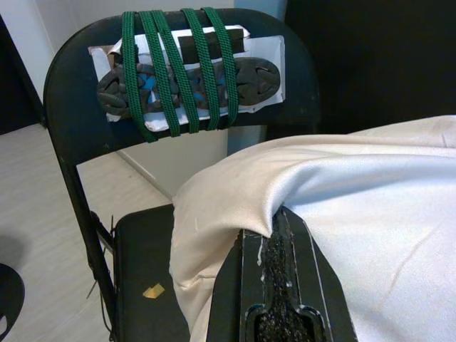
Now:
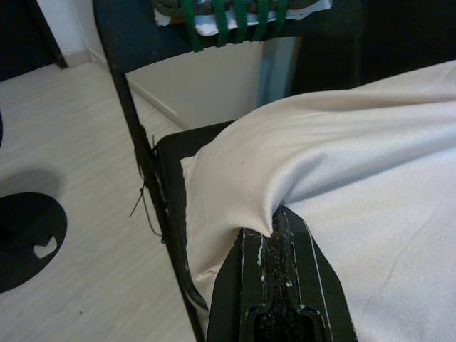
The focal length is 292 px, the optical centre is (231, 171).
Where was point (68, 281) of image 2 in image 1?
out of view
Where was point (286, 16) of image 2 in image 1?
[239, 110]
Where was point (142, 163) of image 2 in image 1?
[91, 255]
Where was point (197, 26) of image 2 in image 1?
[147, 123]
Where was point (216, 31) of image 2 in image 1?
[167, 127]
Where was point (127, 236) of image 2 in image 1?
[90, 312]
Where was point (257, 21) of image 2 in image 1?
[209, 116]
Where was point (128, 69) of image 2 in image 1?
[79, 161]
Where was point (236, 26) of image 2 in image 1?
[187, 121]
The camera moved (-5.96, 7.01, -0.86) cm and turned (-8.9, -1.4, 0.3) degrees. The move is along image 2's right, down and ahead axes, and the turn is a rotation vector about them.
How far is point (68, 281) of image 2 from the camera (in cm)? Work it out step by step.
In image 1: out of view, so can't triangulate
Depth by eye ≈ 81.0 cm
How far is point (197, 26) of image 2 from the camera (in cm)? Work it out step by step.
In image 1: (147, 123)
Lens distortion: small
With the camera's turn undone = (147, 123) rotated by (8.9, 1.4, -0.3) degrees = (151, 76)
Shift in y = 76 - 26 = 50 px
Pixels from centre = 76 - 171 = -95 px
Depth = (focal length · move down - pixels from centre · move ahead) / shift = (292 · 7.01 - (-95) · (-0.86)) / 50 = (2046.92 - 81.7) / 50 = 1965.22 / 50 = 39.3 cm
